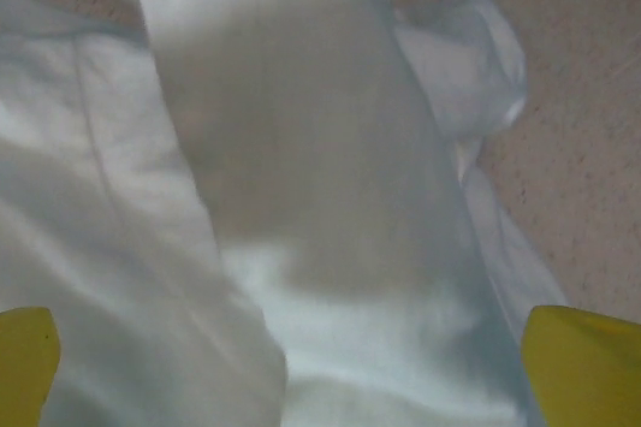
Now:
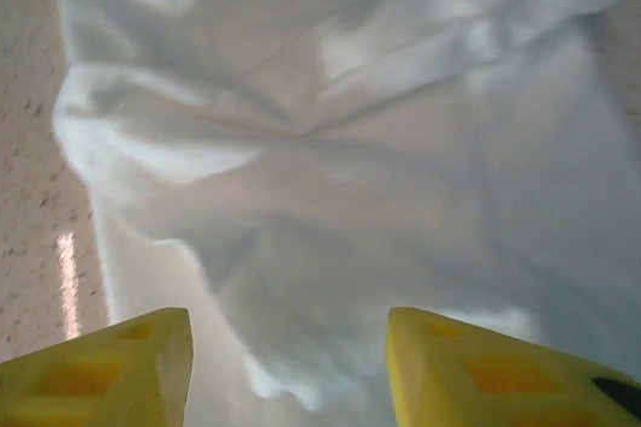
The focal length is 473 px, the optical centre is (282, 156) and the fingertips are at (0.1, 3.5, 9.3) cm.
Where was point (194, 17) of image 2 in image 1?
[78, 152]
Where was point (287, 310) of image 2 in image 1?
out of view
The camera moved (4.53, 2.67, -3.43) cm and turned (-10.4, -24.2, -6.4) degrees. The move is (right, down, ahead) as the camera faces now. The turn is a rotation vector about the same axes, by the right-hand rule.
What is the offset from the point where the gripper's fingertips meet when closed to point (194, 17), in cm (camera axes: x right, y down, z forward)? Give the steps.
Same point in image 1: (78, 152)
Lens distortion: small
Corrected for the turn = (78, 152) rotated by (10.4, 24.2, 6.4) degrees = (294, 57)
Disparity in x = 294 - 194 = 100 px
Pixels from centre = 294 - 282 = 12 px
Depth = (focal length * move right - pixels from centre * move ahead) / disparity = (473 * 4.53 - 12 * (-3.43)) / 100 = (2142.69 - (-41.16)) / 100 = 2183.85 / 100 = 21.8 cm
Right of the camera = (x - centre x) * depth / focal length = (194 - 282) * 21.8 / 473 = -4.1 cm
Down from the camera = (y - centre y) * depth / focal length = (17 - 156) * 21.8 / 473 = -6.4 cm
Offset = (right, down, depth) - fingertips = (-4.1, -6.4, 21.8) - (0.1, 3.5, 9.3) = (-4.2, -9.9, 12.5) cm
Between the fingers? no
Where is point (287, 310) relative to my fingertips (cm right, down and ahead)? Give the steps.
Same point in image 1: out of view, so can't triangulate
Depth by eye: about 18.2 cm
Right of the camera = (x - centre x) * depth / focal length = (287 - 282) * 18.2 / 473 = 0.2 cm
Down from the camera = (y - centre y) * depth / focal length = (310 - 156) * 18.2 / 473 = 5.9 cm
Offset = (right, down, depth) - fingertips = (0.2, 5.9, 18.2) - (0.1, 3.5, 9.3) = (0.1, 2.4, 8.9) cm
Between the fingers? no
